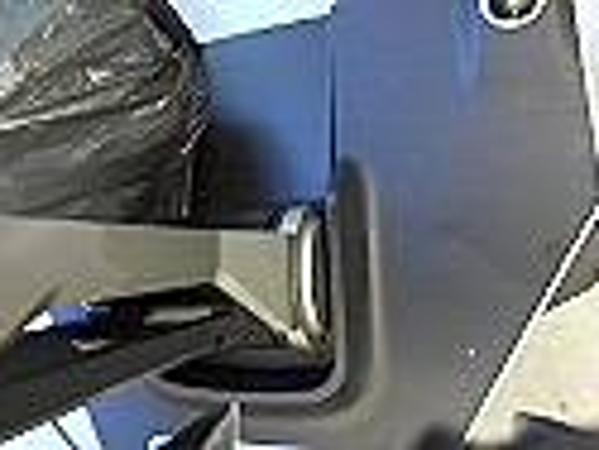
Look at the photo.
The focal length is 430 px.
Pick the farther one: point [395, 404] or point [74, 78]. Reply in plain English. I think point [395, 404].
Point [543, 366] and point [318, 203]: which of them is farther from the lens? Reply in plain English. I'd go with point [543, 366].
is point [567, 35] closer than 80 cm to the camera Yes
depth of point [79, 337]
(Unit: cm) Reply in plain English. 23.0 cm or so.
Can you estimate how far point [79, 337] is from point [462, 169] (cm)? Reply in plain English. 32.6 cm
From this vantage point, how far off is point [462, 169] (cm)? Reply in plain English. Its depth is about 38.9 cm.
